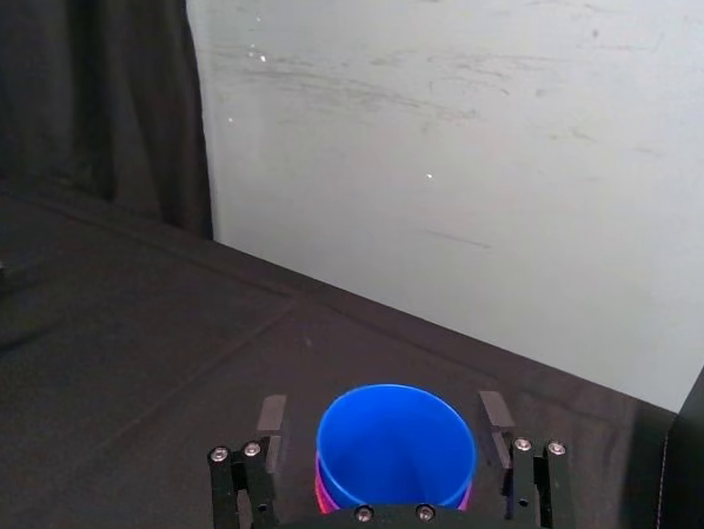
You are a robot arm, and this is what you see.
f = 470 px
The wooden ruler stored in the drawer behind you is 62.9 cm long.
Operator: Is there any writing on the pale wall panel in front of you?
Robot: No, only scuffs and specks.
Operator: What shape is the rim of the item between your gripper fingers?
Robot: The rim is round.
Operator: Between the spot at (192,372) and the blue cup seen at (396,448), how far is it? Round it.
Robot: About 0.20 m.
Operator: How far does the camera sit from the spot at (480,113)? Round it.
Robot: About 0.63 m.
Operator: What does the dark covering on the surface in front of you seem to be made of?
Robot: Black fabric
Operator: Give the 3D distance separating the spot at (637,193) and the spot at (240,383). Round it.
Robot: About 0.52 m.
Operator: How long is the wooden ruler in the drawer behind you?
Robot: 62.9 cm
